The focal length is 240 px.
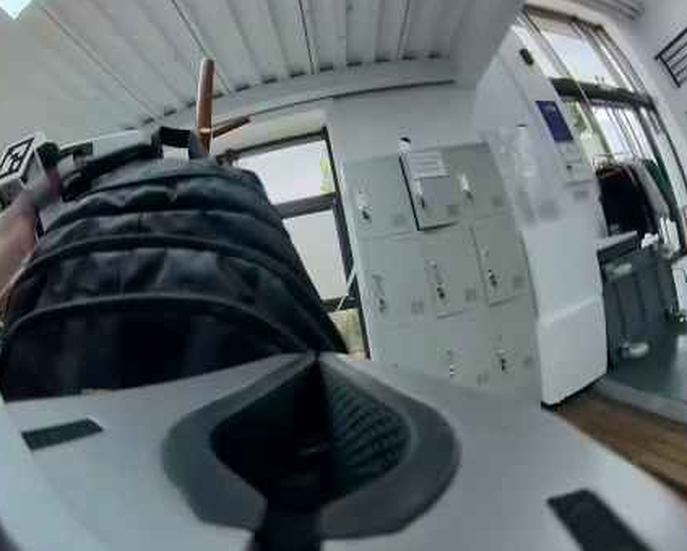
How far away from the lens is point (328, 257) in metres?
1.999

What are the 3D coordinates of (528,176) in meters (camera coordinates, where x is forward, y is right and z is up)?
(1.336, 1.238, 0.599)

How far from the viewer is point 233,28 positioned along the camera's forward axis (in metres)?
0.991

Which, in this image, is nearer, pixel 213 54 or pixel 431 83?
pixel 213 54

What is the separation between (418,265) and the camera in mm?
1212

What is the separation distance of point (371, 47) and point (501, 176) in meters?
1.395

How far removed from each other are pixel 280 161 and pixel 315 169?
35.0 centimetres

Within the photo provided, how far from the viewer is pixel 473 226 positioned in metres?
1.209

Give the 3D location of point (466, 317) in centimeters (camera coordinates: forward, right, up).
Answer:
(121.3, 62.8, -22.8)

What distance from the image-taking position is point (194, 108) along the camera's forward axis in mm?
1563

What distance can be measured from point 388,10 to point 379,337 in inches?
82.16

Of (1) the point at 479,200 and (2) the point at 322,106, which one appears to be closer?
(1) the point at 479,200

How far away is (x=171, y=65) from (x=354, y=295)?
225.8cm

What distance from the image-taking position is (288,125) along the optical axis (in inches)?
71.42

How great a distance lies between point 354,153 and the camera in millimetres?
1720

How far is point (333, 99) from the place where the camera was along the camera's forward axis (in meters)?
1.689

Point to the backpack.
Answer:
(150, 277)
